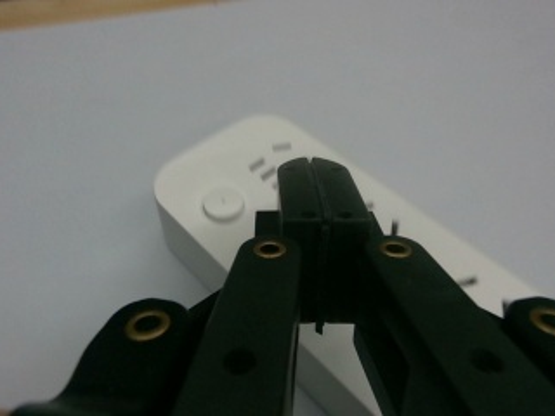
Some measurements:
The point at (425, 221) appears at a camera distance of 13.4 cm.
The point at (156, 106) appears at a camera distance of 21.3 cm.
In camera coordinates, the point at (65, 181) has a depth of 17.6 cm.
